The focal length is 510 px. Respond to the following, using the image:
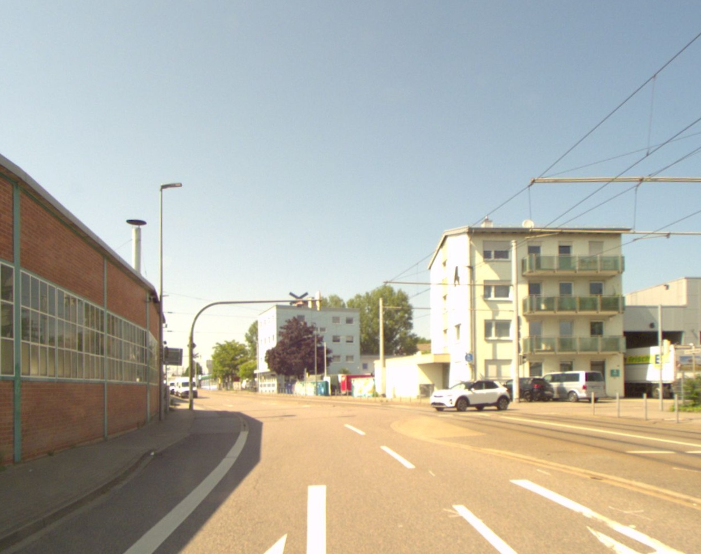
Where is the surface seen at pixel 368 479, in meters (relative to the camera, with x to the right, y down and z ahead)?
(0.31, 3.46, 8.41)

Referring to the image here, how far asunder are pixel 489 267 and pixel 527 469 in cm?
2898

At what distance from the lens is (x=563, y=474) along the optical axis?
847cm

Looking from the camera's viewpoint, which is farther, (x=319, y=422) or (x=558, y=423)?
(x=319, y=422)

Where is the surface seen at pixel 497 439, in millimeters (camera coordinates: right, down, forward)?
(3831, 4261, 13102)

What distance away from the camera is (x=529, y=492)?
7130 mm

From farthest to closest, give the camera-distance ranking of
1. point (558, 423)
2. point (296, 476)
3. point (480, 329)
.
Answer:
point (480, 329), point (558, 423), point (296, 476)

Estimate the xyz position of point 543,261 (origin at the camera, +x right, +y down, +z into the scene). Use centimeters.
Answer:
(1333, -79, 3769)

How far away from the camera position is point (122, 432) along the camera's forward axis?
1478 cm

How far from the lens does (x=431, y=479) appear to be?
8.26 metres

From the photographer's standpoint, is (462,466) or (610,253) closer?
(462,466)

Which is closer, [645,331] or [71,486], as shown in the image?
[71,486]

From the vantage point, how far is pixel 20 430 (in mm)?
8674

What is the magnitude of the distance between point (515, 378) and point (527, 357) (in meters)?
5.74

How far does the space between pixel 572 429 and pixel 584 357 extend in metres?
23.2

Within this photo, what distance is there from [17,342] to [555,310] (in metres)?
33.4

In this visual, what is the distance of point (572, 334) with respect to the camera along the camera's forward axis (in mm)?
37286

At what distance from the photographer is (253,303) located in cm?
3102

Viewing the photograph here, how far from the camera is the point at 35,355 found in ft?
31.1

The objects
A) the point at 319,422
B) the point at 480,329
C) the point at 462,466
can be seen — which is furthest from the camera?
the point at 480,329

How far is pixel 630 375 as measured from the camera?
38286 millimetres

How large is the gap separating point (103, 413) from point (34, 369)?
4.49 metres

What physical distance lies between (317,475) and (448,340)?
3365 cm
